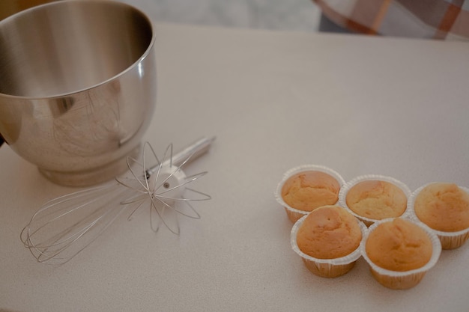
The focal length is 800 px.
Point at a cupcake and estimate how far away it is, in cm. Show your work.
Location: (400, 251)
Endpoints: (361, 251), (440, 253)
Size in pixels = √((440 − 361)² + (253 − 251)²) = 79 px
Physical size ≈ 7.3 cm
Distance from the camera = focal length × physical size / size in pixels = 800 × 7.3 / 79 = 73.9 cm
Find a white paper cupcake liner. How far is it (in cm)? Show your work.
Location: (404, 275)
Endpoints: (370, 269), (440, 251)
Size in pixels = √((440 − 370)² + (269 − 251)²) = 72 px
Physical size ≈ 6.7 cm
Distance from the camera = focal length × physical size / size in pixels = 800 × 6.7 / 72 = 74.4 cm
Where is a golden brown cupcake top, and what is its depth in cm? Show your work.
Location: (329, 233)
Endpoints: (297, 238), (359, 228)
Size in pixels = √((359 − 297)² + (238 − 228)²) = 63 px
Physical size ≈ 6.1 cm
Distance from the camera = focal length × physical size / size in pixels = 800 × 6.1 / 63 = 77.5 cm
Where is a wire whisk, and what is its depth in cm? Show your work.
Location: (116, 199)
Endpoints: (23, 244), (213, 139)
Size in pixels = √((213 − 23)² + (244 − 139)²) = 217 px
Physical size ≈ 23.5 cm
Distance from the camera = focal length × physical size / size in pixels = 800 × 23.5 / 217 = 86.6 cm
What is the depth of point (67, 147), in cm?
82.7
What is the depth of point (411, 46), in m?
1.072
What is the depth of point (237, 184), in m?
0.886
